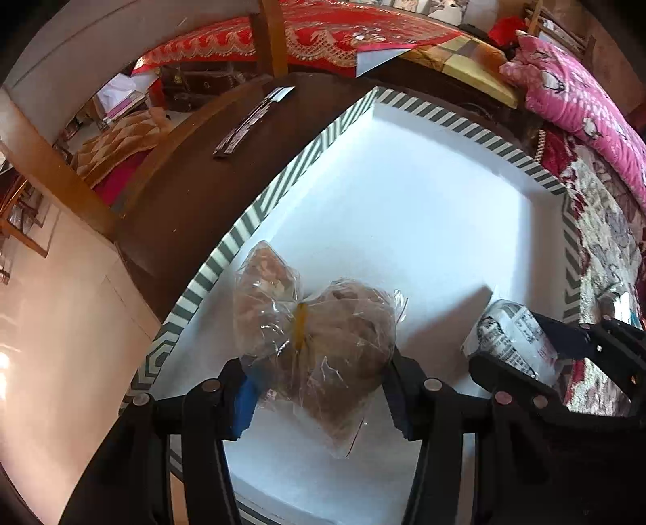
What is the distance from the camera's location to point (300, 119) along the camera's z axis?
0.221m

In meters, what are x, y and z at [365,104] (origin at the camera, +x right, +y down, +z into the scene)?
(0.040, -0.153, 0.186)

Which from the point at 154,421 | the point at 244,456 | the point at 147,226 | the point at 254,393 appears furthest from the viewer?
the point at 147,226

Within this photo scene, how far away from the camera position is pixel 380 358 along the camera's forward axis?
92 mm

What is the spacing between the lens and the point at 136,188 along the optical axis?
19.8cm

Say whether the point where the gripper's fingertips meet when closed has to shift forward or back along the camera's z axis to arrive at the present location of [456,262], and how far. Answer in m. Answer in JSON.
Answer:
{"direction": "forward", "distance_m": 0.023}

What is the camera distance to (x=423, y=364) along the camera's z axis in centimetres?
12.9

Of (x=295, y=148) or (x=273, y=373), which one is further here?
(x=295, y=148)

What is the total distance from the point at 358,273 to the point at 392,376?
0.248 ft

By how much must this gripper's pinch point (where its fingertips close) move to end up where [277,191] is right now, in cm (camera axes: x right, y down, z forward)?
(-2.7, -8.3, 1.3)

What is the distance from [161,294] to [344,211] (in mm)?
147

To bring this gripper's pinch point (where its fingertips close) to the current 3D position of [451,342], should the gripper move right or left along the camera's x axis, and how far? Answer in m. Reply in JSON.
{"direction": "right", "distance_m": 0.080}

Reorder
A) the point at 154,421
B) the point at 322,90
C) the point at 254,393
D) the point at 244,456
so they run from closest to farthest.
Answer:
the point at 154,421 < the point at 254,393 < the point at 244,456 < the point at 322,90

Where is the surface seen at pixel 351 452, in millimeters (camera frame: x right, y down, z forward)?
(16, 97, 108)

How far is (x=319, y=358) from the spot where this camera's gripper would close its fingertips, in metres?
0.046

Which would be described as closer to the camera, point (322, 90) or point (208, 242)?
point (208, 242)

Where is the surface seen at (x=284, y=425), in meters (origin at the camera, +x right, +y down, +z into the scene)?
(-0.020, 0.082, 0.114)

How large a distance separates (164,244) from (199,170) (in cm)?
8.0

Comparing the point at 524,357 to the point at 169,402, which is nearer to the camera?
the point at 169,402

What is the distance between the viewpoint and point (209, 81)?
679 millimetres

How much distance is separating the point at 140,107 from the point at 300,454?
1.432m

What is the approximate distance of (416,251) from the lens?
0.158m

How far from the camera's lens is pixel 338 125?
0.166 metres

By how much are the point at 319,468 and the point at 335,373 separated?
0.072m

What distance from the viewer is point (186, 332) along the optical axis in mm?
121

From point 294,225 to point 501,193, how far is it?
0.191 meters

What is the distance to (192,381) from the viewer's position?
121 mm
